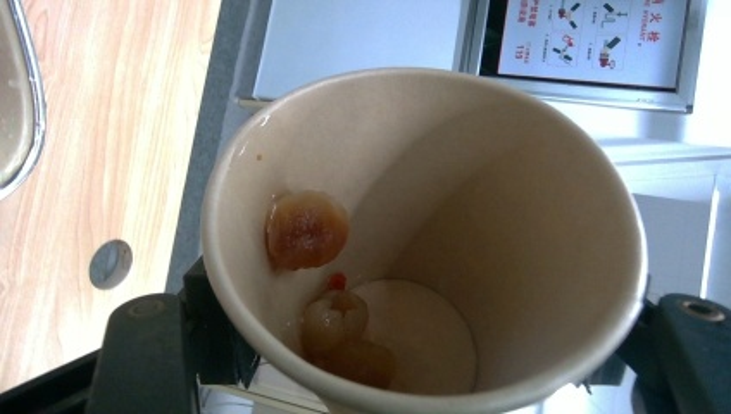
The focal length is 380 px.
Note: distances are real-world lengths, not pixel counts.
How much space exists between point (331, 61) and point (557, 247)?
1.589 metres

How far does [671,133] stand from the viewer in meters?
1.349

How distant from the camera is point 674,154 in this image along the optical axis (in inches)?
56.81

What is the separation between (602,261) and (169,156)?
1.454ft

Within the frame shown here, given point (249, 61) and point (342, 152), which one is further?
point (249, 61)

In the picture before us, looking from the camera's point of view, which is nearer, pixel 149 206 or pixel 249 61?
pixel 149 206

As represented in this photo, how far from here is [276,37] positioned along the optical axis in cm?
160.5

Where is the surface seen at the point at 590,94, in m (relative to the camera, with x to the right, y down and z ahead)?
(0.821, -0.413, 1.346)

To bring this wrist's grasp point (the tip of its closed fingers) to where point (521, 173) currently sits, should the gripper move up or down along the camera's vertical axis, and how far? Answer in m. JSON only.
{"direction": "up", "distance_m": 0.018}

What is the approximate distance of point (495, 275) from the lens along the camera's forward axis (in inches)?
4.90

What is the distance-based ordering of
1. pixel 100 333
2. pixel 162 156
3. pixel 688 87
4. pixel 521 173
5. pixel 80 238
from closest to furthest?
pixel 521 173 < pixel 80 238 < pixel 100 333 < pixel 162 156 < pixel 688 87

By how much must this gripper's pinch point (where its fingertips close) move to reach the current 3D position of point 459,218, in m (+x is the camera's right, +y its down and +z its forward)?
(0.025, -0.005, 0.023)

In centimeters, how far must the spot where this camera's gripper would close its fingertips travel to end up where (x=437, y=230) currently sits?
4.0

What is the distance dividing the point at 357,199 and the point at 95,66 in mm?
316

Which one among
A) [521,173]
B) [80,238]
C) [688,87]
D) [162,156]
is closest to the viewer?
[521,173]

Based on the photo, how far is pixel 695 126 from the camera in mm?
1337

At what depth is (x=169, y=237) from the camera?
0.442m

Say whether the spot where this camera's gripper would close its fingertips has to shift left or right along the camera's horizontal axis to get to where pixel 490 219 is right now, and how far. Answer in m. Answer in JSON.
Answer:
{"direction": "right", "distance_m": 0.032}

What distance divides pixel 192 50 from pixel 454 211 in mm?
416

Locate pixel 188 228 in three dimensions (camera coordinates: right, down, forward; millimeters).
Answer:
(-660, 78, 1406)

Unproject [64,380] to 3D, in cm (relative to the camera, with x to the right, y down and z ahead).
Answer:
(-5.0, 2.9, 6.3)

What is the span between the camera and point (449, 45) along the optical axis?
145.6 cm

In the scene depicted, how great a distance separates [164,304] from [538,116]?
92 mm

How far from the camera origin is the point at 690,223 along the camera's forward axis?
1500 millimetres

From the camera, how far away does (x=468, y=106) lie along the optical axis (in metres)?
0.102

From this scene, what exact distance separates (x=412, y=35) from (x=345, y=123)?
1.543m

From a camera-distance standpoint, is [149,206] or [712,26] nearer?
[149,206]
